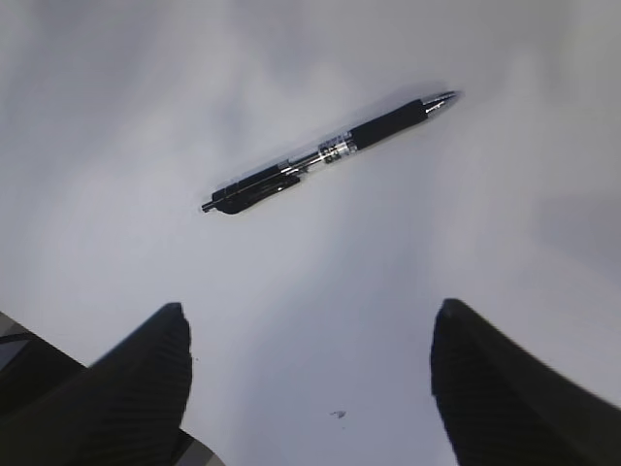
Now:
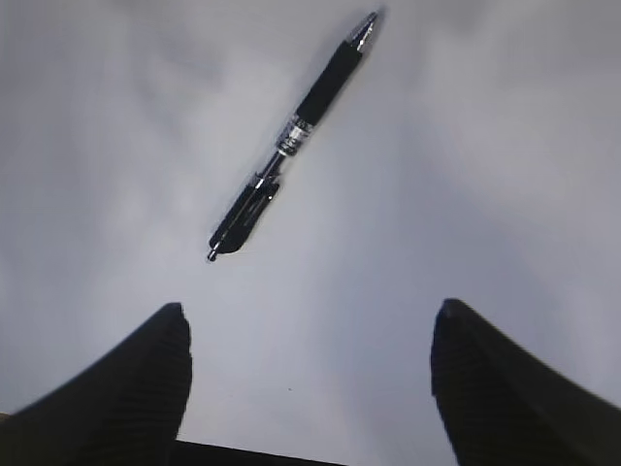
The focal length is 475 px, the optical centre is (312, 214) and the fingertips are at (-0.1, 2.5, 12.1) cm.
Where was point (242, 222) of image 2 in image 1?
[249, 194]
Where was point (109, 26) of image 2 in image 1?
out of view
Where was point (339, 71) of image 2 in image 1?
[403, 119]
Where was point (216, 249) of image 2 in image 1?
[215, 204]
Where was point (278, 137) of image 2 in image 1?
[324, 142]
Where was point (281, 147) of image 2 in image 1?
[323, 151]
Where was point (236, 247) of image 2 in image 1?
[232, 211]
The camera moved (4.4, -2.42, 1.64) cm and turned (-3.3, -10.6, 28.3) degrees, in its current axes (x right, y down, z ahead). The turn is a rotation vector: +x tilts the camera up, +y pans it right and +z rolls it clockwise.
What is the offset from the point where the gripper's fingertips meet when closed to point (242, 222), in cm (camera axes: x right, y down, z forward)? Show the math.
Match in image 1: (249, 194)
Lens distortion: small
Without the rotation = (249, 194) rotated by (3.3, 10.6, -28.3) degrees = (325, 179)
Shift in x = 325 − 242 = 83 px
Pixels from centre = 325 − 312 = 13 px
Depth = (focal length × move right − pixels from centre × move ahead) ÷ shift = (475 × 4.4 − 13 × 1.64) ÷ 83 = (2090 − 21.32) ÷ 83 = 2068.68 ÷ 83 = 24.9 cm
Right of the camera = (x − centre x) × depth ÷ focal length = (242 − 312) × 24.9 ÷ 475 = -3.7 cm
Down from the camera = (y − centre y) × depth ÷ focal length = (222 − 214) × 24.9 ÷ 475 = 0.4 cm
From the fingertips = (right, down, depth) − fingertips = (-3.7, 0.4, 24.9) − (-0.1, 2.5, 12.1) = (-3.6, -2.1, 12.8) cm
If I closed now, would that point be between the fingertips? no
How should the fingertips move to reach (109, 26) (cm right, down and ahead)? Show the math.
Match in image 1: out of view, so can't triangulate
Estimated depth ≈ 23.2 cm
Right of the camera = (x − centre x) × depth ÷ focal length = (109 − 312) × 23.2 ÷ 475 = -9.9 cm
Down from the camera = (y − centre y) × depth ÷ focal length = (26 − 214) × 23.2 ÷ 475 = -9.2 cm
From the fingertips = (right, down, depth) − fingertips = (-9.9, -9.2, 23.2) − (-0.1, 2.5, 12.1) = (-9.8, -11.7, 11.1) cm
If I closed now, would that point be between the fingertips? no
